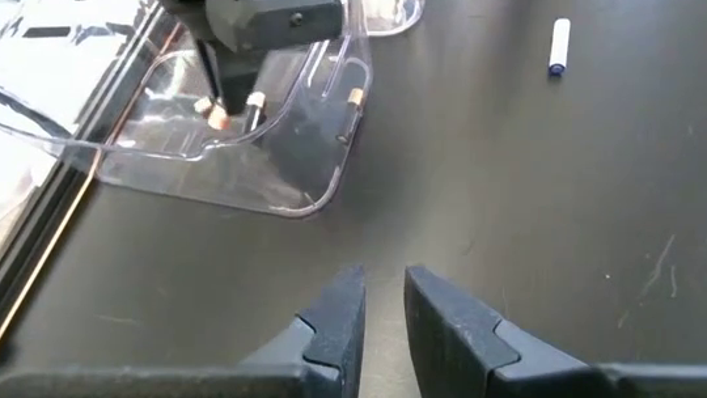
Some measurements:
Which of the two, the point at (84, 76) or the point at (702, 254), is further from the camera? Use a full sentence. Between the point at (84, 76) and the point at (702, 254), the one lying at greater depth is the point at (84, 76).
whats closer to the camera the point at (406, 118) or the point at (177, 54)
Use a full sentence. Weighing the point at (406, 118) against the point at (177, 54) for camera distance, the nearer is the point at (406, 118).
Where along the depth axis is the point at (659, 173), counting from the camera? Use a full sentence. The point at (659, 173) lies at roughly 25 centimetres from the camera.
